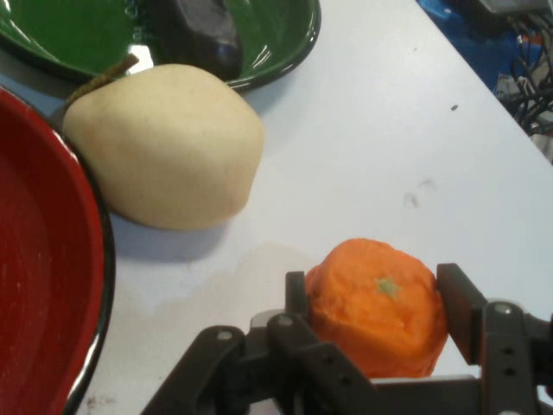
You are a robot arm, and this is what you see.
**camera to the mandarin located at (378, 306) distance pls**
16.3cm

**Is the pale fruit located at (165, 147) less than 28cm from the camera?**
Yes

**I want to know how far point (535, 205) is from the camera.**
34.0cm

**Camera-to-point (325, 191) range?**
30.0cm

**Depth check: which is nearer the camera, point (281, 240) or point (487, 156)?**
Point (281, 240)

